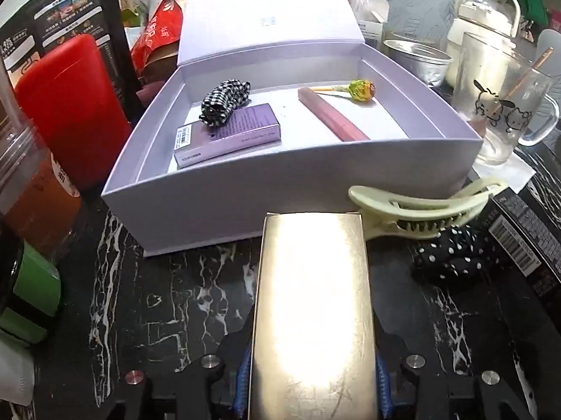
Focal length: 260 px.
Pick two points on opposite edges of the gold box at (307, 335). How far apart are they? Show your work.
Real span ≈ 4.3 cm
Edge pixels: (253, 335), (374, 335)
Apparent span = 374 - 253 = 121 px
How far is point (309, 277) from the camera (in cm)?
9.8
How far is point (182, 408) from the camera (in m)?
0.055
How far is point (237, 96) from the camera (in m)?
0.225
